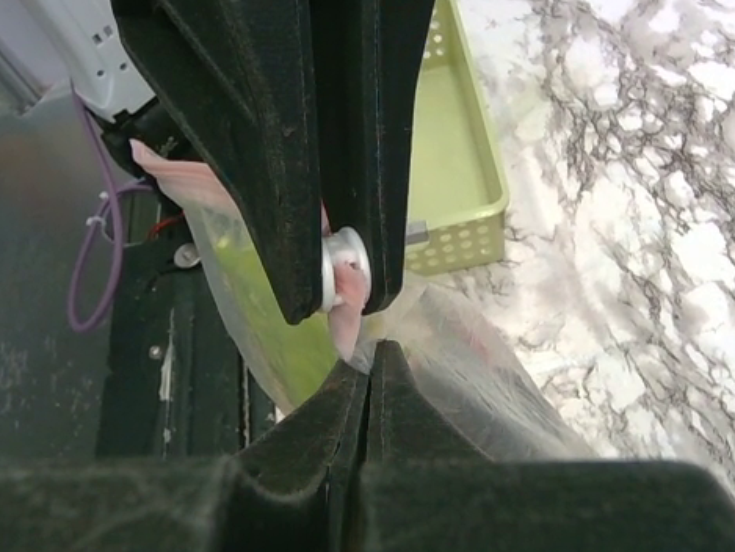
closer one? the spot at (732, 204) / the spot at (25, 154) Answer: The spot at (732, 204).
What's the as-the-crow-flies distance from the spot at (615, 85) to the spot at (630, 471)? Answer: Around 64.0 centimetres.
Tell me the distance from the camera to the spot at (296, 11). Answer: Around 9.5 centimetres.
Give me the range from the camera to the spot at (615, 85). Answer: Around 59.5 centimetres.
